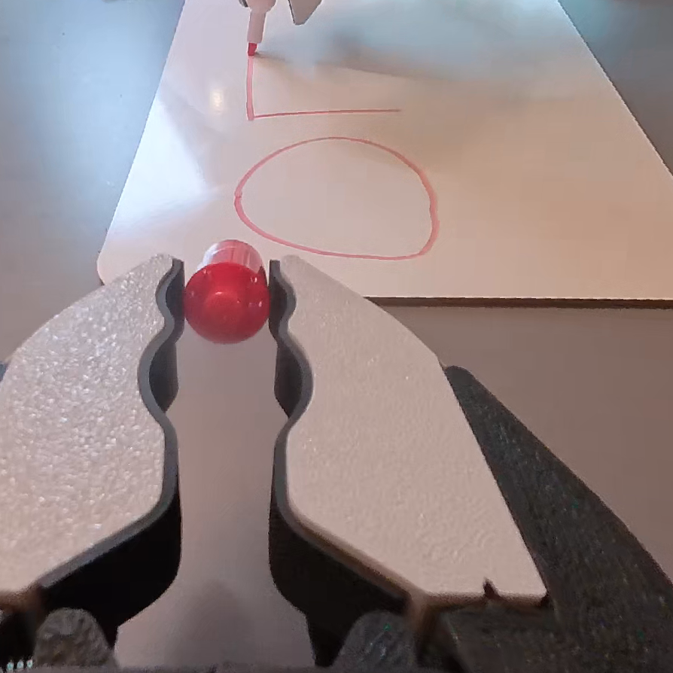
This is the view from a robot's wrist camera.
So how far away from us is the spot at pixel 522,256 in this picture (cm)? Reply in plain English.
The spot at pixel 522,256 is at a depth of 24.1 centimeters.

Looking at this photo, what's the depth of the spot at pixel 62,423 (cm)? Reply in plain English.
The distance between the lens and the spot at pixel 62,423 is 7.9 centimeters.

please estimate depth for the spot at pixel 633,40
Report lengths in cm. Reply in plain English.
The distance between the camera and the spot at pixel 633,40 comes out to 35.5 centimeters.

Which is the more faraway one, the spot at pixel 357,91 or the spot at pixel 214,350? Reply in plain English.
Looking at the spot at pixel 357,91 and the spot at pixel 214,350, the one further back is the spot at pixel 357,91.

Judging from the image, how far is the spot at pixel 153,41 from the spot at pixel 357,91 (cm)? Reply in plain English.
distance from the spot at pixel 153,41 to the spot at pixel 357,91 is roughly 14.1 centimeters

